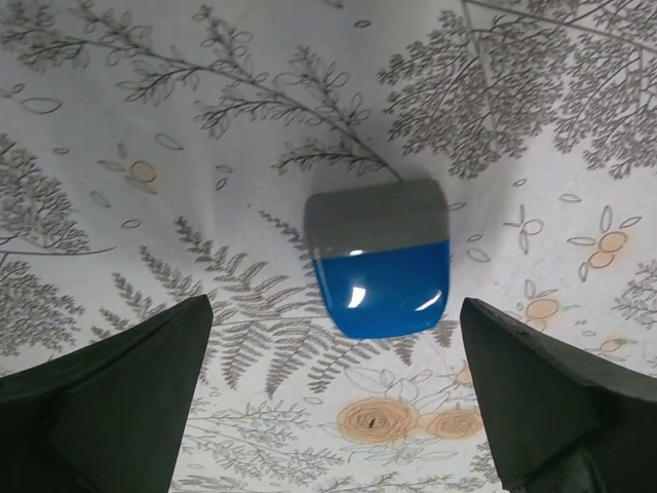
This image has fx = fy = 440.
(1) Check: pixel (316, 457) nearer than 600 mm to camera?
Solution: Yes
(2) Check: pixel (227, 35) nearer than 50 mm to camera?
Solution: No
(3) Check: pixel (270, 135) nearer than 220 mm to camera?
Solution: Yes
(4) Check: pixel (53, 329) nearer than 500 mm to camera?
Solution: Yes
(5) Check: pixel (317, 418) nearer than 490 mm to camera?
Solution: Yes
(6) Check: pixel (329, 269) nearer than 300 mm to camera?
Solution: Yes
